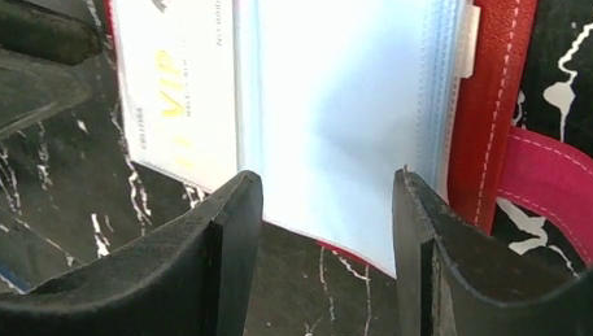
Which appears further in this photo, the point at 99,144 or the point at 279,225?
the point at 99,144

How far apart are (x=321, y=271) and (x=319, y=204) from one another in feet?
0.13

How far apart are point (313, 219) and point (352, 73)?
5.6 centimetres

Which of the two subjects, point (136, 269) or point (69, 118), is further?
point (69, 118)

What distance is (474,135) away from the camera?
0.474 ft

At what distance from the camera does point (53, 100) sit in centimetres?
20.5

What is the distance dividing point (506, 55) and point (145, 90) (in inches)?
5.36

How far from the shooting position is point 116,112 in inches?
9.96

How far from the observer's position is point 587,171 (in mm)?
129

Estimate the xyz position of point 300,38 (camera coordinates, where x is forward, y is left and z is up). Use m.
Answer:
(0.161, -0.001, 0.038)

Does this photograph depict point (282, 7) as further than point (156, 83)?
No

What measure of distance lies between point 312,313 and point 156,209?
8.8cm

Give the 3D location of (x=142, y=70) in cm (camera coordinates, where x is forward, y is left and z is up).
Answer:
(21.2, 5.6, 3.6)

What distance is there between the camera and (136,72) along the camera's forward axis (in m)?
0.21

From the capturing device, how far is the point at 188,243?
9.6cm

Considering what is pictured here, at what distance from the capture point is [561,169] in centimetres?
13.4

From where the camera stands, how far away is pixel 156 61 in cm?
20.4

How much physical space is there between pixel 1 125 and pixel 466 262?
180mm

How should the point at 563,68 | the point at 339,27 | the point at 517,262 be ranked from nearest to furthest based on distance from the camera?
the point at 517,262
the point at 563,68
the point at 339,27

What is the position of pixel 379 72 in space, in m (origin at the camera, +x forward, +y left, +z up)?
(0.150, -0.023, 0.026)

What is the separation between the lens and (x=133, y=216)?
0.919 ft

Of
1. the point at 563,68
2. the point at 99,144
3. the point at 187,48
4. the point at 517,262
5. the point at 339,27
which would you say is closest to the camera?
the point at 517,262

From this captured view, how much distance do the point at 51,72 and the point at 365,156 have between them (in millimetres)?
113
